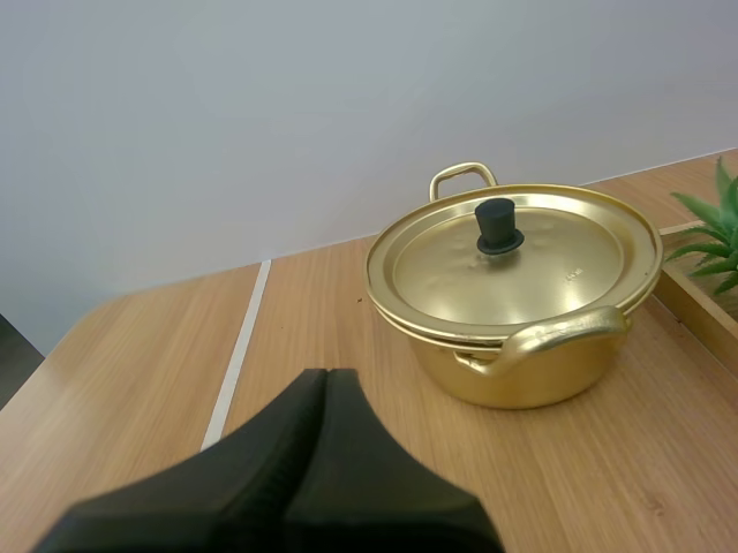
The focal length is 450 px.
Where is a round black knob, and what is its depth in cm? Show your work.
Position in the image: (501, 236)
Endpoints: (497, 198), (501, 252)
Size in pixels = sqrt((501 - 497)**2 + (252 - 198)**2) = 54 px
Real size ~ 3.1 cm
Depth = focal length * real size / size in pixels = 450 * 3.1 / 54 = 25.8 cm
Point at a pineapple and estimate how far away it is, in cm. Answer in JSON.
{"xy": [718, 218], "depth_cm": 26.4}
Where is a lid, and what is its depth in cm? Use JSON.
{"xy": [542, 252], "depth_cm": 25.2}
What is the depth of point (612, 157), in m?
0.455
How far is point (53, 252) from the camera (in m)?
0.491
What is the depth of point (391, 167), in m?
0.450
